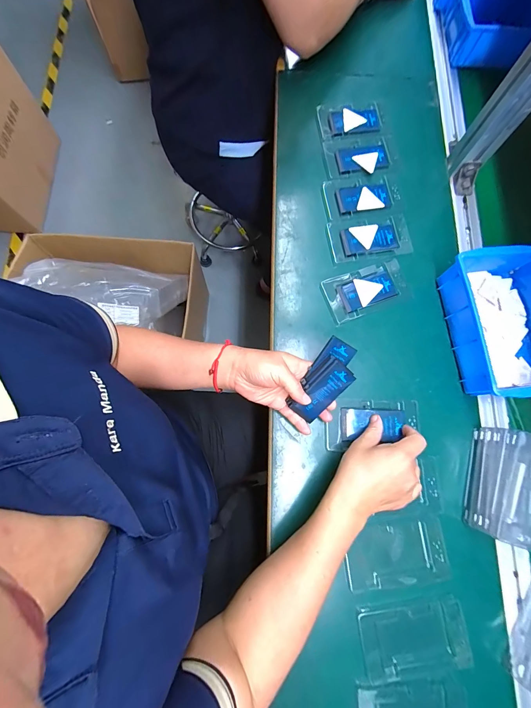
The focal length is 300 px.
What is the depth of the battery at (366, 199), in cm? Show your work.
Opposite edges: (336, 202), (389, 194)
Actual span ≈ 8.6 cm
Apparent span = sqrt((389 - 336)^2 + (202 - 194)^2) = 54 px
Depth = focal length * actual span / apparent span = 300 * 8.6 / 54 = 47.8 cm
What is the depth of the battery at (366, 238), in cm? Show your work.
Opposite edges: (341, 243), (395, 234)
Actual span ≈ 8.7 cm
Apparent span = sqrt((395 - 341)^2 + (243 - 234)^2) = 55 px
Depth = focal length * actual span / apparent span = 300 * 8.7 / 55 = 47.5 cm
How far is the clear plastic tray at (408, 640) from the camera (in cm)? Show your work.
Opposite edges: (361, 648), (467, 629)
Actual span ≈ 12.9 cm
Apparent span = sqrt((467 - 361)^2 + (648 - 629)^2) = 108 px
Depth = focal length * actual span / apparent span = 300 * 12.9 / 108 = 35.8 cm
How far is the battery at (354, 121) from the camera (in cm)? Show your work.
Opposite edges: (328, 123), (378, 117)
Actual span ≈ 8.8 cm
Apparent span = sqrt((378 - 328)^2 + (123 - 117)^2) = 50 px
Depth = focal length * actual span / apparent span = 300 * 8.8 / 50 = 52.8 cm
